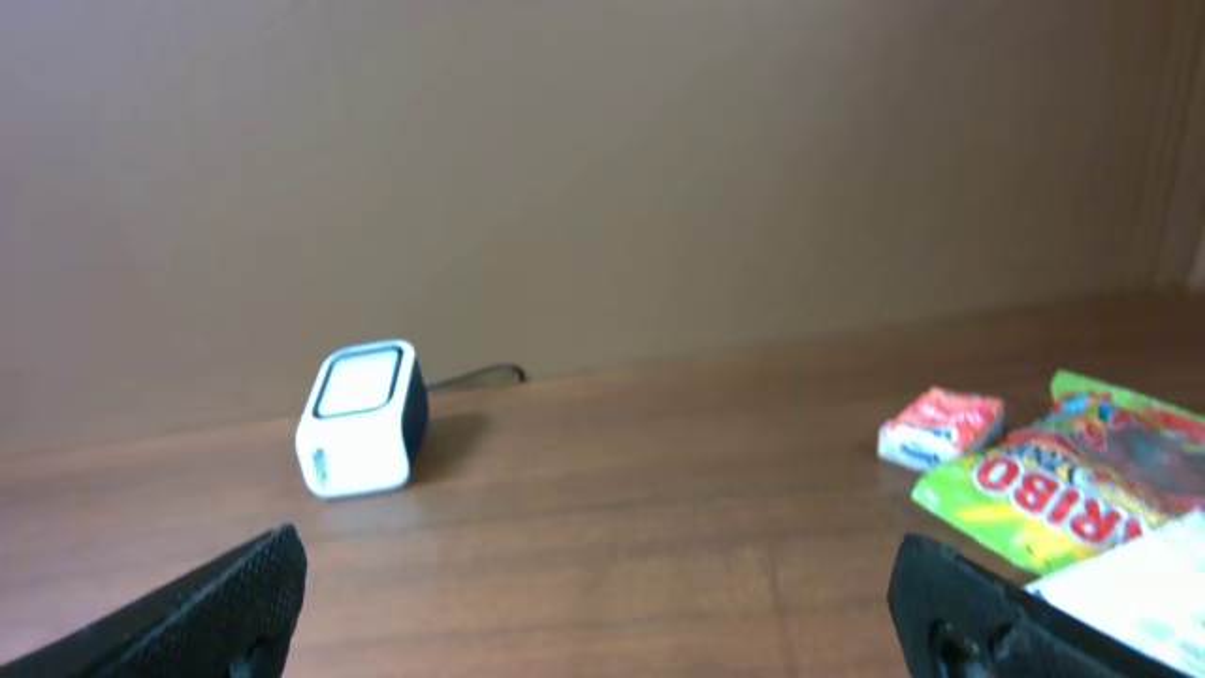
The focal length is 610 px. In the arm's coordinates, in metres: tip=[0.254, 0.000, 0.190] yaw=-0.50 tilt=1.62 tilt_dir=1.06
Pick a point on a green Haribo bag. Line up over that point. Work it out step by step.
Green Haribo bag: pixel (1074, 479)
Going straight down, the gripper lands: below the picture
Error right in the picture ≈ 0.237 m
Error up in the picture ≈ 0.210 m
Picture right, in the arm's axes = (cos(yaw), sin(yaw)) = (cos(-0.50), sin(-0.50)) = (0.878, -0.479)
Picture up, in the arm's axes = (-sin(yaw), cos(yaw)) = (0.479, 0.878)
Move = error right * picture right + error up * picture up = 0.237 * (0.878, -0.479) + 0.210 * (0.479, 0.878) = (0.309, 0.071) m
Target = tip + move = (0.254, 0.000) + (0.309, 0.071) = (0.563, 0.071) m
Length of the move = sqrt(0.309^2 + 0.071^2) = 0.317 m
Lined up before moving (within 0.02 m)? 0.317 >= 0.02, so no
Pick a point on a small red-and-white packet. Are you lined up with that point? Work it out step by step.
Small red-and-white packet: pixel (944, 424)
Going straight down, the gripper lands: below the picture
Error right in the picture ≈ 0.206 m
Error up in the picture ≈ 0.288 m
Picture right, in the arm's axes = (cos(yaw), sin(yaw)) = (cos(-0.50), sin(-0.50)) = (0.878, -0.479)
Picture up, in the arm's axes = (-sin(yaw), cos(yaw)) = (0.479, 0.878)
Move = error right * picture right + error up * picture up = 0.206 * (0.878, -0.479) + 0.288 * (0.479, 0.878) = (0.319, 0.154) m
Target = tip + move = (0.254, 0.000) + (0.319, 0.154) = (0.573, 0.154) m
Length of the move = sqrt(0.319^2 + 0.154^2) = 0.354 m
Lined up (within 0.02 m)? 0.354 >= 0.02, so no
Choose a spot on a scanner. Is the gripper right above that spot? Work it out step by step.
Scanner: pixel (362, 415)
Going straight down, the gripper lands: below the picture
Error right in the picture ≈ -0.221 m
Error up in the picture ≈ 0.361 m
Picture right, in the arm's axes = (cos(yaw), sin(yaw)) = (cos(-0.50), sin(-0.50)) = (0.878, -0.479)
Picture up, in the arm's axes = (-sin(yaw), cos(yaw)) = (0.479, 0.878)
Move = error right * picture right + error up * picture up = -0.221 * (0.878, -0.479) + 0.361 * (0.479, 0.878) = (-0.021, 0.423) m
Target = tip + move = (0.254, 0.000) + (-0.021, 0.423) = (0.233, 0.423) m
Length of the move = sqrt((-0.021)^2 + 0.423^2) = 0.424 m
Lined up (within 0.02 m)? 0.424 >= 0.02, so no
